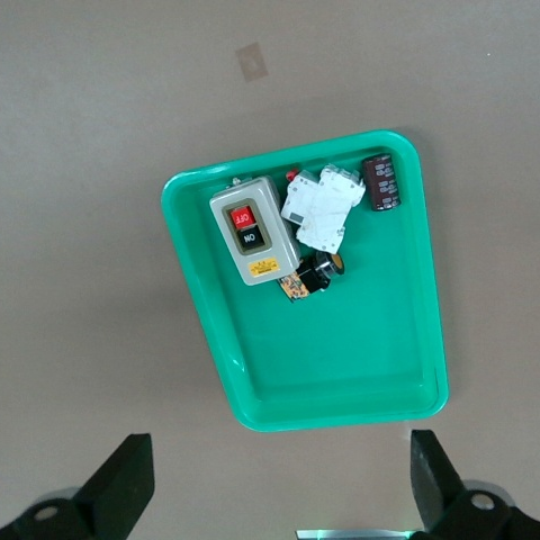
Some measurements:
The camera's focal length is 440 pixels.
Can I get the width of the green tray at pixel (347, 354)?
About 26 centimetres.
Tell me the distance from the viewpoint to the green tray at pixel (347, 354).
About 52 centimetres.
